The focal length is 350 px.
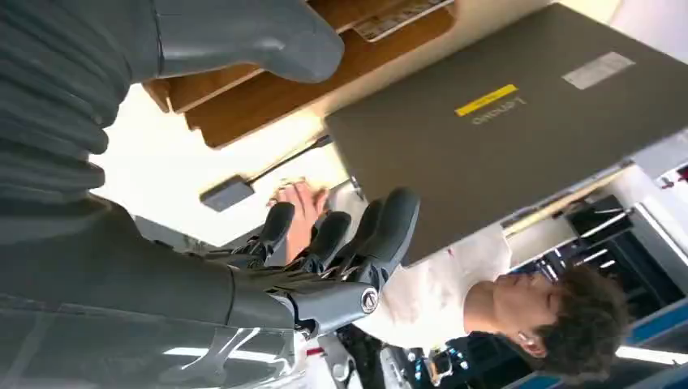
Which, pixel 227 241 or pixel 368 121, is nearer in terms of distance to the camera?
pixel 368 121

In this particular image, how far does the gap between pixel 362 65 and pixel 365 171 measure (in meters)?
0.177

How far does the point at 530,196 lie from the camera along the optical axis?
33.4cm

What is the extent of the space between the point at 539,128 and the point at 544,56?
0.123m

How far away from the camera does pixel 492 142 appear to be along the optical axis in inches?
15.03

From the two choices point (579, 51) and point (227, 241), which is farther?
point (227, 241)

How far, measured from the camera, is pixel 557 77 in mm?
406

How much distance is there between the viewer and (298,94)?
24.8 cm

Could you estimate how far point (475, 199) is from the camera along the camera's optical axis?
0.349 metres

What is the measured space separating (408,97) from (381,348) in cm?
189.4

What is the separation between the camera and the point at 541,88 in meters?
0.404

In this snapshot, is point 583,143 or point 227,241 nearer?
point 583,143

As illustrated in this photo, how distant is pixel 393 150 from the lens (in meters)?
0.416

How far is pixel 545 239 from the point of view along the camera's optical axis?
278.6 centimetres

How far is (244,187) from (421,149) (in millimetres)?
274

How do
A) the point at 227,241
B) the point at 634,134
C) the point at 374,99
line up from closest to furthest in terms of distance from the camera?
the point at 634,134
the point at 374,99
the point at 227,241

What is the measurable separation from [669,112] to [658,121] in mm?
17

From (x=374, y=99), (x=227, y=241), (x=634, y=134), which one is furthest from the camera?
(x=227, y=241)

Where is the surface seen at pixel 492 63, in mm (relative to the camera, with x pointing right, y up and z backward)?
(192, 173, -451)

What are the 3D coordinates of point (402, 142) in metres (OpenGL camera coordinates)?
(0.069, 0.066, -0.420)

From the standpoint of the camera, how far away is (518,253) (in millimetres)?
2816

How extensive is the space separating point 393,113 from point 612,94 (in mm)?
237

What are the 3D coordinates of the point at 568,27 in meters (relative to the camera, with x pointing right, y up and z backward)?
(0.290, 0.221, -0.450)
